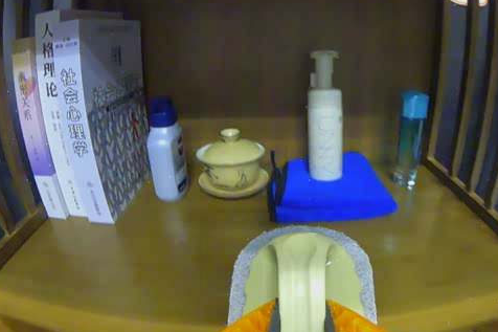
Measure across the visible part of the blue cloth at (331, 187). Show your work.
Actual size ≈ 11.6 cm
Edges: (284, 191), (381, 183)
Apparent size = √((381 - 284)² + (191 - 183)²) = 97 px
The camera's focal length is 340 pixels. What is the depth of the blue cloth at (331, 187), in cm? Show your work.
Distance = focal length × actual size / apparent size = 340 × 11.6 / 97 = 40.7 cm
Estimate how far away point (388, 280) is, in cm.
26.8
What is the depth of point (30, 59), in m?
0.250
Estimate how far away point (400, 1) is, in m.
0.428
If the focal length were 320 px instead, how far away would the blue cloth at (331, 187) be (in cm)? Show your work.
Distance = focal length × actual size / apparent size = 320 × 11.6 / 97 = 38.3 cm
